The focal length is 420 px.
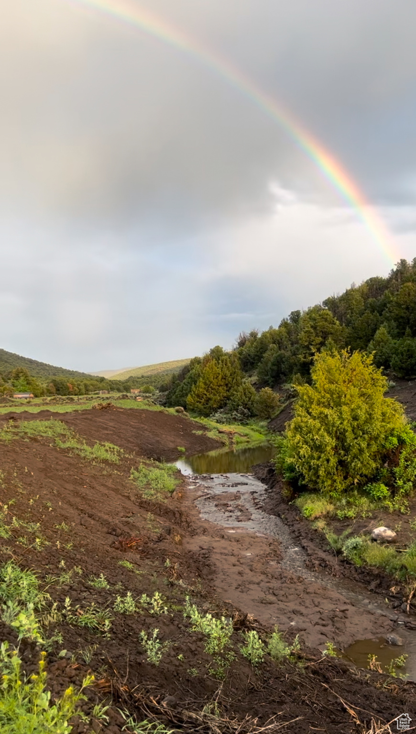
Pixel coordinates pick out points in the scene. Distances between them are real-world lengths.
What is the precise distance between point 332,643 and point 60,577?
16.7ft

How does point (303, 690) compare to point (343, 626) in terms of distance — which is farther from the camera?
point (343, 626)

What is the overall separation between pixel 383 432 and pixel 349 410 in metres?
1.42

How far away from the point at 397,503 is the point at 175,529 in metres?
7.38

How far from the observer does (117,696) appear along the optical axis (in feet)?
13.3

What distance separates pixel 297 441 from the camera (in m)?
15.7

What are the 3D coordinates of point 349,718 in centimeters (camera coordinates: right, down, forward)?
(160, 398, 475)

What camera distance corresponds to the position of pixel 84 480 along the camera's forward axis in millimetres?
15711

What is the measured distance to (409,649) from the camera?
7555 mm

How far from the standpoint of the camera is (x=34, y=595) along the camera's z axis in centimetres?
560

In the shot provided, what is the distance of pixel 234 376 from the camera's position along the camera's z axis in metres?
64.3

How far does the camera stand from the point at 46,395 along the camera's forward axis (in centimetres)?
7106

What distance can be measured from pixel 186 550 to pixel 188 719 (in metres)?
8.83

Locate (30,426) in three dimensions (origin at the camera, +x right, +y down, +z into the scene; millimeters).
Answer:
(-9888, 3323, 23438)

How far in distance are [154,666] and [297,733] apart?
69.8 inches

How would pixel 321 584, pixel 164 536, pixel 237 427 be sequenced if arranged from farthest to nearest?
pixel 237 427, pixel 164 536, pixel 321 584

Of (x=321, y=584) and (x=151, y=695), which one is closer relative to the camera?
(x=151, y=695)

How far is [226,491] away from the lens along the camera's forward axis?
75.5ft

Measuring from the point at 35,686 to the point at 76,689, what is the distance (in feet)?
3.48

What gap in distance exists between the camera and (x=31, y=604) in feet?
13.2

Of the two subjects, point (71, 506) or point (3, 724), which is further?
point (71, 506)

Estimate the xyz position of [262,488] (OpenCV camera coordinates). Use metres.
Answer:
(3.01, 6.66, 23.08)

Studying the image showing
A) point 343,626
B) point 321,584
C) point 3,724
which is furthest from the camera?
point 321,584
